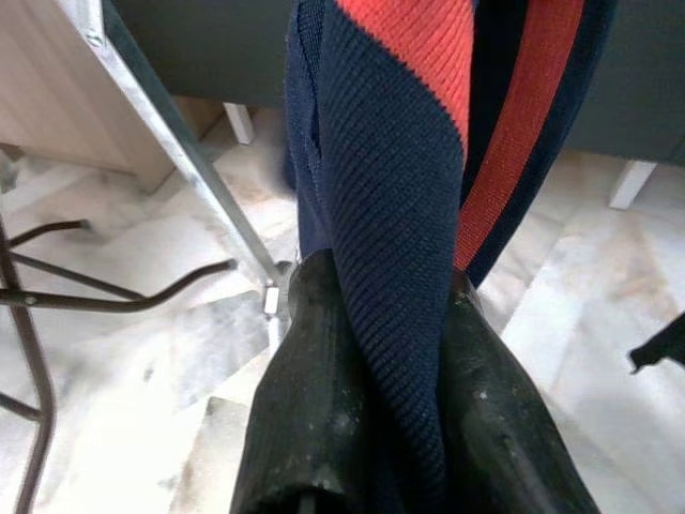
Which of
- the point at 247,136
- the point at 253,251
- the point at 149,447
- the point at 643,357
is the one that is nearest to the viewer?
the point at 253,251

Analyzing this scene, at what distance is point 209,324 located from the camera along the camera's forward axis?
0.911 meters

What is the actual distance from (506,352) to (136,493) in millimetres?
866

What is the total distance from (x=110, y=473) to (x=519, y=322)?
2.635 feet

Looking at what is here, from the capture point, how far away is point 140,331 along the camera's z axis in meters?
0.918

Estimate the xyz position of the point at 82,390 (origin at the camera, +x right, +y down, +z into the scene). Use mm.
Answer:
(-523, 264, 853)

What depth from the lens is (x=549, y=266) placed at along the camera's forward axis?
3.005ft

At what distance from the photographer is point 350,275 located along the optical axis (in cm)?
6.1

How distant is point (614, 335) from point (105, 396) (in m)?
0.990

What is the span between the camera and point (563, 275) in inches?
35.47

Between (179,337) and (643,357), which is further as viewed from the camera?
(179,337)

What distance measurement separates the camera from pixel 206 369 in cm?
85.4

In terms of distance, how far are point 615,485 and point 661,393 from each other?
0.190 m

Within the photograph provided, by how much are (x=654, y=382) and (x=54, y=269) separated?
1.148 meters

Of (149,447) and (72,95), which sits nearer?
(149,447)

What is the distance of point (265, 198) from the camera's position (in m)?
1.120

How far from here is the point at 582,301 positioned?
86.3 cm

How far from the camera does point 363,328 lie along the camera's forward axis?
61 mm

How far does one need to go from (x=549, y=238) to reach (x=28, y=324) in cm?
98.6

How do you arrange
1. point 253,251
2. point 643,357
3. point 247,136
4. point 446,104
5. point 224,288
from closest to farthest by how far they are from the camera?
point 446,104 → point 253,251 → point 643,357 → point 224,288 → point 247,136

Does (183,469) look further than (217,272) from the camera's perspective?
No

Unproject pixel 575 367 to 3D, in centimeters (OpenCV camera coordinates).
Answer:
(42.0, 20.2, 78.8)

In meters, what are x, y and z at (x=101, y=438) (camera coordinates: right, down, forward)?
(-0.454, 0.335, 0.794)
